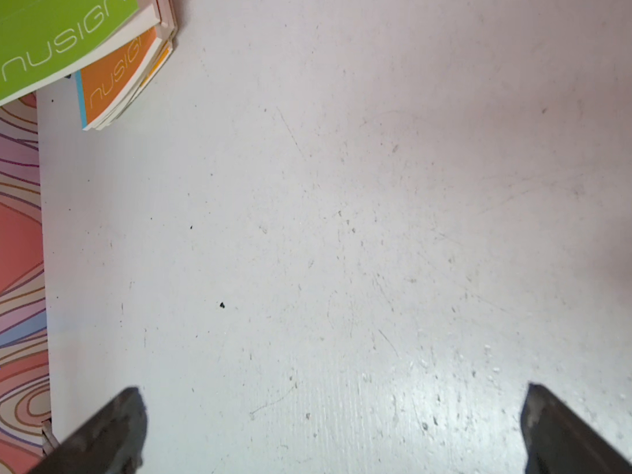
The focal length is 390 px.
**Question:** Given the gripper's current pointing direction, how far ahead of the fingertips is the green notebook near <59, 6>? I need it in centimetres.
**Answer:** Looks like 24.6 cm.

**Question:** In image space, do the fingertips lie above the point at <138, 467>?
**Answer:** Yes.

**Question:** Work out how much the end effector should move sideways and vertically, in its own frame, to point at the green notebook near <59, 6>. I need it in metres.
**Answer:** It's 0.206 m to the left and 0.072 m up in the gripper's frame.

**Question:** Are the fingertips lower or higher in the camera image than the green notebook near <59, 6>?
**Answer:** In the camera image, the fingertips appear lower than the green notebook near <59, 6>.

